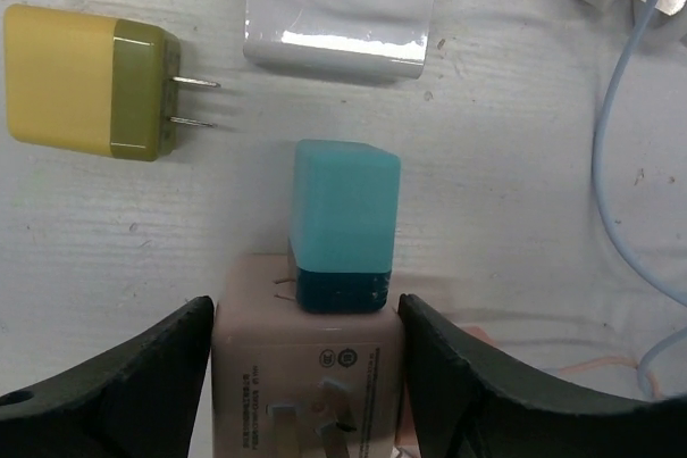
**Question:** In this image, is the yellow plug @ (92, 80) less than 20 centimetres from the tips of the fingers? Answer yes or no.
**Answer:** Yes.

